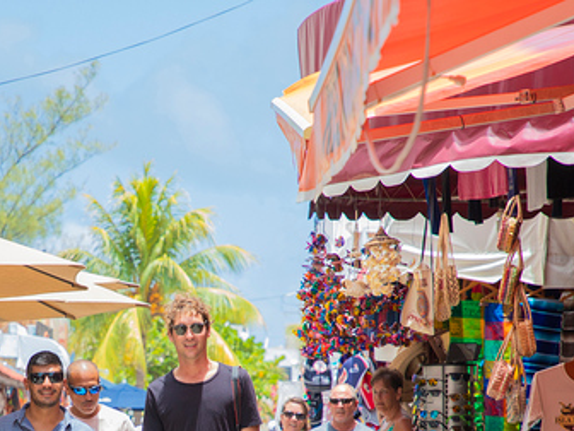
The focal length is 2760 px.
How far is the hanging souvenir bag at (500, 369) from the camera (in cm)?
1574.2
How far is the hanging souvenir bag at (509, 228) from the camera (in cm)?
1421.9
